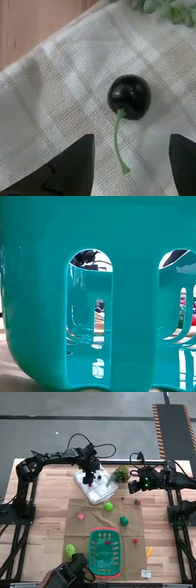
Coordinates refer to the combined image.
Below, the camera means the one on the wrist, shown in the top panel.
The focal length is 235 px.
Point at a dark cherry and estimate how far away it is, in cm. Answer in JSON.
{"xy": [128, 94], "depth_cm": 12.5}
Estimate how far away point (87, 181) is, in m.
0.087
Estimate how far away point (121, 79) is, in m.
0.129
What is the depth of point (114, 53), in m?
0.148
